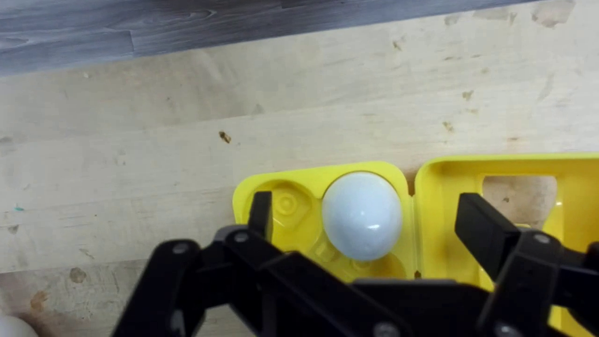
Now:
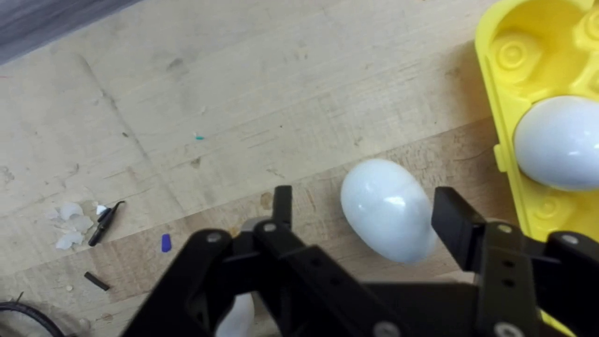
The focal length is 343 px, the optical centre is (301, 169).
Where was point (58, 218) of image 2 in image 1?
out of view
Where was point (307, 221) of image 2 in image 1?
[110, 299]
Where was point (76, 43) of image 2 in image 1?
out of view
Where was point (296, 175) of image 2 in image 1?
[105, 259]
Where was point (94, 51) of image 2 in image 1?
out of view
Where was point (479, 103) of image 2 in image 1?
hidden
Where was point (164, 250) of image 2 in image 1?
out of view
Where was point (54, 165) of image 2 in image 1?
out of view
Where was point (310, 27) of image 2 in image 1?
[130, 141]
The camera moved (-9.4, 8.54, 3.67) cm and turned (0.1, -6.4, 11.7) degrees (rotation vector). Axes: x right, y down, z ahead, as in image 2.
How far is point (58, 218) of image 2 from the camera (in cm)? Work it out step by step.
Match in image 1: out of view, so can't triangulate
Depth by eye ≈ 25.0 cm
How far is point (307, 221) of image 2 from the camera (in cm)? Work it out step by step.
Match in image 1: (110, 299)
Lens distortion: small
Corrected for the turn = (110, 299) rotated by (-0.1, 6.4, -11.7) degrees = (185, 324)
Disparity in x = 185 - 307 = -122 px
Pixels from centre = 185 - 301 = -116 px
Depth = (focal length * move right - pixels from centre * move ahead) / disparity = (343 * (-9.4) - (-116) * 3.67) / (-122) = (-3224.2 - (-425.72)) / (-122) = -2798.48 / (-122) = 22.9 cm
